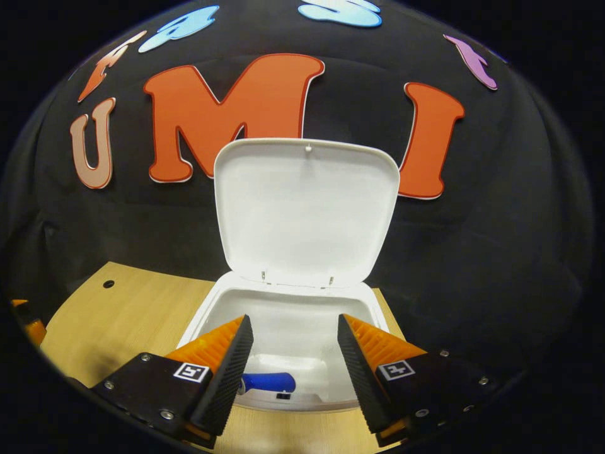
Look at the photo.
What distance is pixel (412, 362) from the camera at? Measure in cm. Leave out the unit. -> 6.3
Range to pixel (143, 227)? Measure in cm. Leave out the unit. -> 41.9
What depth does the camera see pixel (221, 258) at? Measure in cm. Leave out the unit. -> 49.6
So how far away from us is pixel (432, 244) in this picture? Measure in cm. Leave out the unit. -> 46.8
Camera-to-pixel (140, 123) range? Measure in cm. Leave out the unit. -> 25.5
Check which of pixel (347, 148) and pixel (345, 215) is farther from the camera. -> pixel (345, 215)
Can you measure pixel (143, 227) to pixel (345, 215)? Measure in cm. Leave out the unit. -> 51.4
